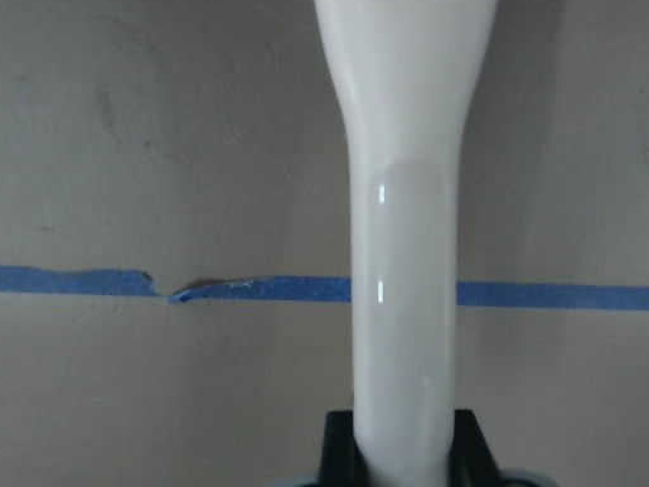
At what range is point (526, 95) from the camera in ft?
0.55

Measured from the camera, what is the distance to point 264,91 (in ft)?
0.55

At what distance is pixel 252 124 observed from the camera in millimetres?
173

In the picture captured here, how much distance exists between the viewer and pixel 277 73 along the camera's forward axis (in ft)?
0.55

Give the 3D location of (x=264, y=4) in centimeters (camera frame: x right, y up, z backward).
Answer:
(-1.6, 6.4, -15.8)

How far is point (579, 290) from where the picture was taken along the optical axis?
20.0 centimetres

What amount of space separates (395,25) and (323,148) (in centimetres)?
7.1

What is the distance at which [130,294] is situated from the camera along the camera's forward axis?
0.653ft

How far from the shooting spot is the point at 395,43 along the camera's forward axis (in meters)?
0.11

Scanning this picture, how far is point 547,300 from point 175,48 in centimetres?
14.5

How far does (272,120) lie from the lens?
0.17 m

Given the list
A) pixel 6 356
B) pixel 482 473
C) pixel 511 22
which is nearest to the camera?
pixel 482 473

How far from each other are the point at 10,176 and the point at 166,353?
0.252 ft

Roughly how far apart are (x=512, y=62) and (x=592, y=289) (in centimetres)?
8.6

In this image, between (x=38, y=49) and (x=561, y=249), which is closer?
(x=38, y=49)

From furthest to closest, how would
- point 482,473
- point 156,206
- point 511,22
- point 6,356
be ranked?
point 6,356 → point 156,206 → point 511,22 → point 482,473

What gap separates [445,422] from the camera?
0.13m

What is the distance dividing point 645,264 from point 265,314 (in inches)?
5.20

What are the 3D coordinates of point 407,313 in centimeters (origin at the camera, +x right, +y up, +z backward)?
(1.7, -1.4, -12.0)

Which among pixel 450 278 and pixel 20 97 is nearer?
pixel 450 278

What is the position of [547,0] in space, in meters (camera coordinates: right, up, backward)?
(0.061, 0.067, -0.157)

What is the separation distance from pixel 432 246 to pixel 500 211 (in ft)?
0.25

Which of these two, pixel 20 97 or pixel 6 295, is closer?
pixel 20 97
